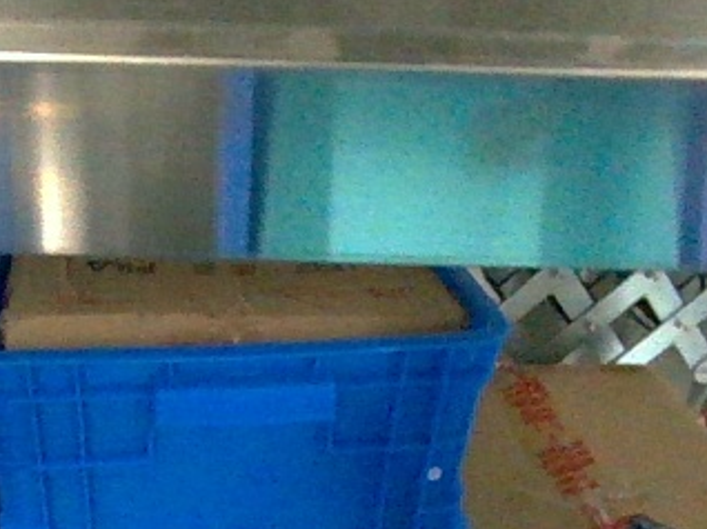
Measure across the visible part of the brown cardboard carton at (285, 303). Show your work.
Physical size ≈ 27.7 cm
Endpoints: (7, 303), (456, 303)
Size in pixels = 456 - 7 = 449 px
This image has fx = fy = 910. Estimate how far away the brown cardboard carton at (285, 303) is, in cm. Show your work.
Distance = focal length · physical size / size in pixels = 910 · 27.7 / 449 = 56.1 cm
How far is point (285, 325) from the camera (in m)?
0.543
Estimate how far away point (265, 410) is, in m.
0.520
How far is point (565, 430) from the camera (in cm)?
94.3
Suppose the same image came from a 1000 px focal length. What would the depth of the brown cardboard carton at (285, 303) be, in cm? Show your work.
Distance = focal length · physical size / size in pixels = 1000 · 27.7 / 449 = 61.7 cm
